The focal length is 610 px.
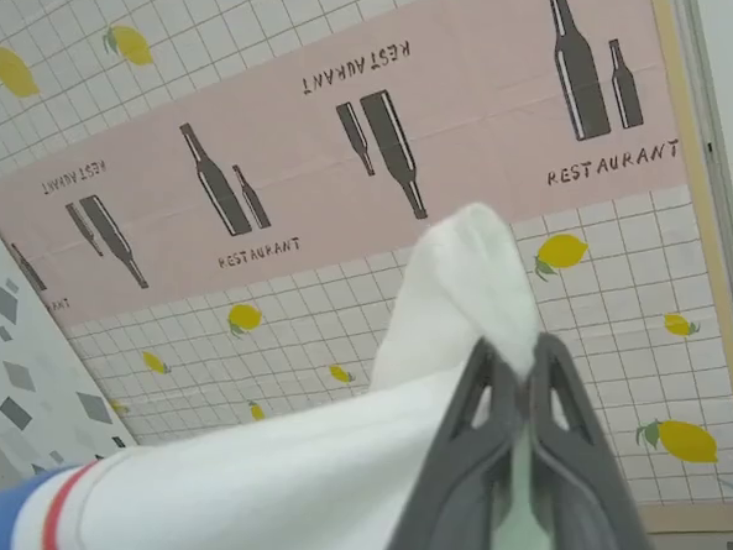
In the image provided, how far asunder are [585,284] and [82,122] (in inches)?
33.26

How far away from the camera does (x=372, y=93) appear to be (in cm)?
84.9

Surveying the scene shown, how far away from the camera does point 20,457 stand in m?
1.735

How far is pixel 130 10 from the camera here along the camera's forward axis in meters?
0.962

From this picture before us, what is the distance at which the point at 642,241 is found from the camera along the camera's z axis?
0.760 metres

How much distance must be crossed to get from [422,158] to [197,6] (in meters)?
0.373

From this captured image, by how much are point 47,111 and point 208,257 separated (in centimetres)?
34.5

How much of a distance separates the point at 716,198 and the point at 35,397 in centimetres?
149.8

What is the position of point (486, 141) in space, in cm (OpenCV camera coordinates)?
(16.0, -17.9, 80.5)

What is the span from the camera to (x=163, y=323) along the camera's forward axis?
124.2 centimetres

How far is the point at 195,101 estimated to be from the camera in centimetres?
98.2

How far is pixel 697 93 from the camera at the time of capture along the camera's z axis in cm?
68.9

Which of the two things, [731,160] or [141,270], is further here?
[141,270]

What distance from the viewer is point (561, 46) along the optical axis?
27.99 inches

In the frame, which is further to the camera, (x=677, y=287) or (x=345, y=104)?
(x=345, y=104)

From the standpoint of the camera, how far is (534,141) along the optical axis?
775mm

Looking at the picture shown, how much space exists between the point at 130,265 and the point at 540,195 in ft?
2.527

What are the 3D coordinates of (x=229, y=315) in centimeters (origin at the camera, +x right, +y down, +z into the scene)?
(-23.6, 7.3, 115.9)

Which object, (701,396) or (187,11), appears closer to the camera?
(701,396)

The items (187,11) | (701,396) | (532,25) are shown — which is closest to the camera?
(532,25)

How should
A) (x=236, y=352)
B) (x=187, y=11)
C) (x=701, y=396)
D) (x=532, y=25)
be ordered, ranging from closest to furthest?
(x=532, y=25)
(x=701, y=396)
(x=187, y=11)
(x=236, y=352)

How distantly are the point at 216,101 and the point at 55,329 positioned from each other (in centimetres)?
69.6

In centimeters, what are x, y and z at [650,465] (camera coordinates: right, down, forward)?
(44.9, 30.5, 90.0)
